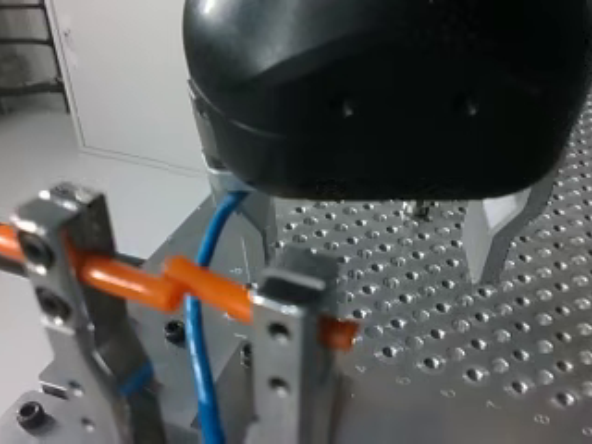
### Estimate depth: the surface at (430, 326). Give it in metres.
0.282

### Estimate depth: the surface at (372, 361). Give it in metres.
0.263

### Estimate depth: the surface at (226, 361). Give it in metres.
0.257

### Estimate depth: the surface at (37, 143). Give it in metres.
1.845

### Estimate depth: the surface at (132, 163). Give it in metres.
1.761

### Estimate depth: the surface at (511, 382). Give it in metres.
0.254

